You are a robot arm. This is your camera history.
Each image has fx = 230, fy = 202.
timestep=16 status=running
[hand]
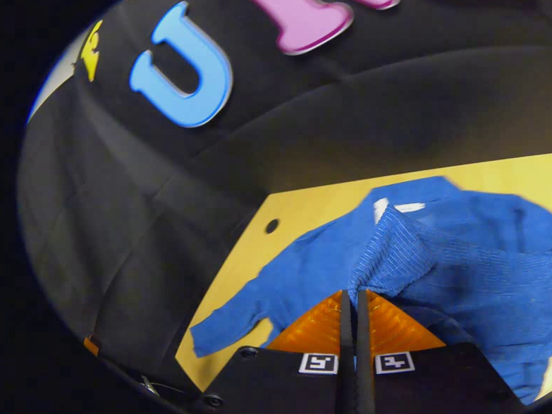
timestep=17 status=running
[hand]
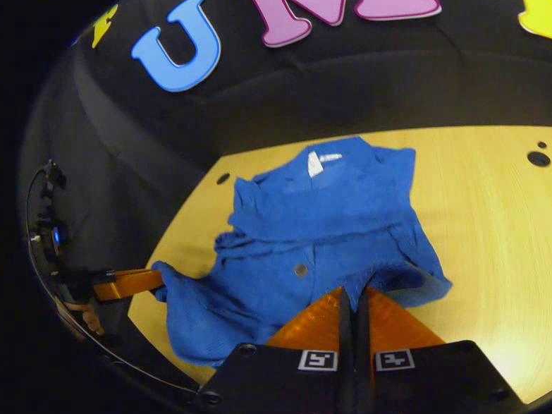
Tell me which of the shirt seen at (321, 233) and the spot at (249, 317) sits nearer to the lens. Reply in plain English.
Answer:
Checking the shirt seen at (321, 233) against the spot at (249, 317), the one with less depth is the spot at (249, 317).
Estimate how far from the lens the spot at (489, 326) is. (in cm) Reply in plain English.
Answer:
Along the camera's viewing axis, the spot at (489, 326) is 14.1 centimetres out.
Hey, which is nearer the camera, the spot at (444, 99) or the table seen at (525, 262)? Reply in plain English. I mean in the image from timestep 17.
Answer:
The nearer to the camera, of the spot at (444, 99) and the table seen at (525, 262), is the table seen at (525, 262).
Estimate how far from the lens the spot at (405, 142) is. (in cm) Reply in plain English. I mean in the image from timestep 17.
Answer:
Measured from the camera, the spot at (405, 142) is 44.1 centimetres away.
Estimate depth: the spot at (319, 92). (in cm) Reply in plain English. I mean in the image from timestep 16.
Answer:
Seen from the camera, the spot at (319, 92) lies at a depth of 36.1 centimetres.
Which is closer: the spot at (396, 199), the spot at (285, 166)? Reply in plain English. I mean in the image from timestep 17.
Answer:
Of the spot at (396, 199) and the spot at (285, 166), the shallower in depth is the spot at (396, 199).
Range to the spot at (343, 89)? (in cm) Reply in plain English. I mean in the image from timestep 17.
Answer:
The distance from the camera to the spot at (343, 89) is 44.3 centimetres.
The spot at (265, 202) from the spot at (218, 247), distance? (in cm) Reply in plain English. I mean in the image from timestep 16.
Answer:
The 3D distance between the spot at (265, 202) and the spot at (218, 247) comes to 28.2 centimetres.
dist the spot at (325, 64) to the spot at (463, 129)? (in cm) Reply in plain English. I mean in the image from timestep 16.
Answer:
The distance separating the spot at (325, 64) and the spot at (463, 129) is roughly 27.7 centimetres.
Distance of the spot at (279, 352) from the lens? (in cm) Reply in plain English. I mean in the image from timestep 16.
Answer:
The distance between the lens and the spot at (279, 352) is 6.9 centimetres.
